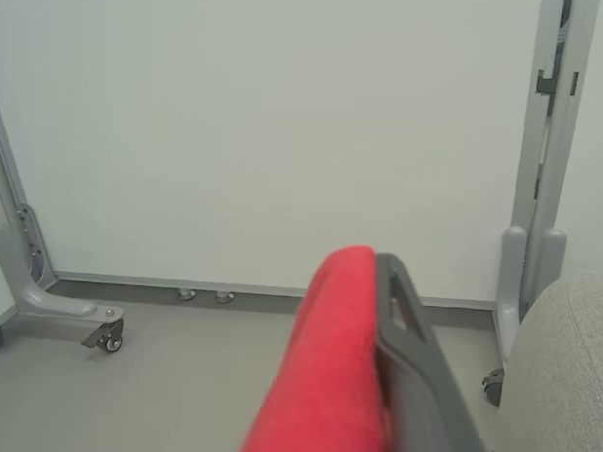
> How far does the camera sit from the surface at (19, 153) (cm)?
98.5 cm.
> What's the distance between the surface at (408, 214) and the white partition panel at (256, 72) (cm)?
35.7 cm.
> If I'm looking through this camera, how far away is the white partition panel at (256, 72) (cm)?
80.8 cm.
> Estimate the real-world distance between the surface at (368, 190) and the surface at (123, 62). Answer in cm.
47.9 cm.
